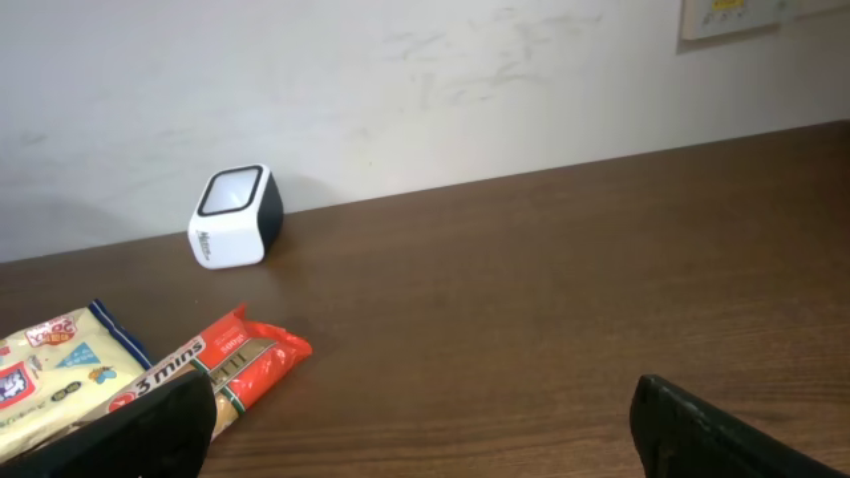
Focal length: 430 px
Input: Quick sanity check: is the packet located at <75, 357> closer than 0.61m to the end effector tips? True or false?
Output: True
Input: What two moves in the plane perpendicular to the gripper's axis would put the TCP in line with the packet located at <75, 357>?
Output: Left 0.299m, then down 0.176m
